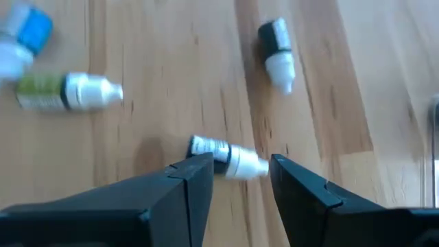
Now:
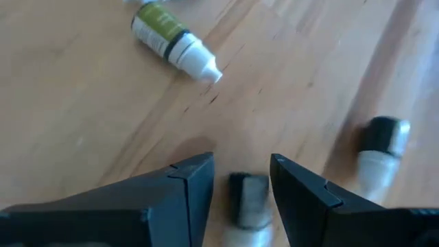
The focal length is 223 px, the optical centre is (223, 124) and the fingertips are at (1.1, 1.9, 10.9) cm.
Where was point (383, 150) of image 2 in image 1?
[275, 50]
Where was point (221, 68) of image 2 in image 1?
[120, 82]
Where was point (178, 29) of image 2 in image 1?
[58, 80]
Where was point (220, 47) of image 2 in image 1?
[107, 68]
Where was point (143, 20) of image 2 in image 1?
[26, 95]
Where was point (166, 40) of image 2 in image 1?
[56, 94]
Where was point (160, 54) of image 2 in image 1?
[62, 108]
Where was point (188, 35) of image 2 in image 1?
[70, 79]
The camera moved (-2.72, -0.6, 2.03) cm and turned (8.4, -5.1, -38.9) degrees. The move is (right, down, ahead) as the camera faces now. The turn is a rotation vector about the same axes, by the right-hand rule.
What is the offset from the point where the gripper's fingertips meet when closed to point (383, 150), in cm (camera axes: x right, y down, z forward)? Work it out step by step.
In image 1: (275, 50)
Lens distortion: small
Without the rotation = (275, 50) rotated by (-8.4, 5.1, 38.9) degrees = (318, 136)
Parallax in x = 318 - 383 = -65 px
Pixels from centre = 318 - 223 = 95 px
Depth = (focal length * move right - pixels from centre * move ahead) / parallax = (223 * (-2.72) - 95 * 2.03) / (-65) = (-606.56 - 192.85) / (-65) = -799.41 / (-65) = 12.3 cm
Right of the camera = (x - centre x) * depth / focal length = (383 - 223) * 12.3 / 223 = 8.8 cm
Down from the camera = (y - centre y) * depth / focal length = (150 - 124) * 12.3 / 223 = 1.4 cm
Offset = (right, down, depth) - fingertips = (8.8, 1.4, 12.3) - (1.1, 1.9, 10.9) = (7.7, -0.5, 1.4) cm
Between the fingers? no
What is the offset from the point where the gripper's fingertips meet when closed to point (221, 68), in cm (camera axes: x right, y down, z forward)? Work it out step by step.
In image 1: (120, 82)
Lens distortion: small
Without the rotation = (120, 82) rotated by (-8.4, 5.1, 38.9) degrees = (180, 68)
Parallax in x = 180 - 221 = -41 px
Pixels from centre = 180 - 223 = -43 px
Depth = (focal length * move right - pixels from centre * move ahead) / parallax = (223 * (-2.72) - (-43) * 2.03) / (-41) = (-606.56 - (-87.29)) / (-41) = -519.27 / (-41) = 12.7 cm
Right of the camera = (x - centre x) * depth / focal length = (221 - 223) * 12.7 / 223 = -0.1 cm
Down from the camera = (y - centre y) * depth / focal length = (68 - 124) * 12.7 / 223 = -3.2 cm
Offset = (right, down, depth) - fingertips = (-0.1, -3.2, 12.7) - (1.1, 1.9, 10.9) = (-1.2, -5.1, 1.8) cm
Between the fingers? no
